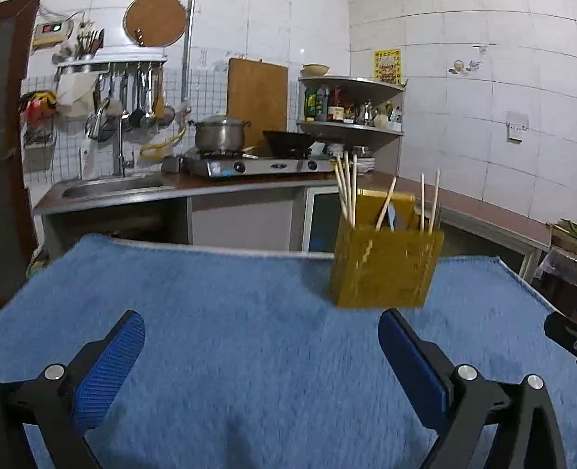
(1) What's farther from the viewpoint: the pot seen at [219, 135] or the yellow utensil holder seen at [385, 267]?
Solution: The pot.
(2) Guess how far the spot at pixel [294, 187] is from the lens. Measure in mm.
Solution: Approx. 1415 millimeters.
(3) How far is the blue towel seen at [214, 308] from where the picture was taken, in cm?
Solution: Approx. 37.9 centimeters.
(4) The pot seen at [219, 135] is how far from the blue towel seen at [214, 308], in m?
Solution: Approx. 1.032 meters.
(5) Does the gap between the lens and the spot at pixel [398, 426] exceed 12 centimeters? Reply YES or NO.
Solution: YES.
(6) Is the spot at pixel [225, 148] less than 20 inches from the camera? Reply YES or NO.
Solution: NO.
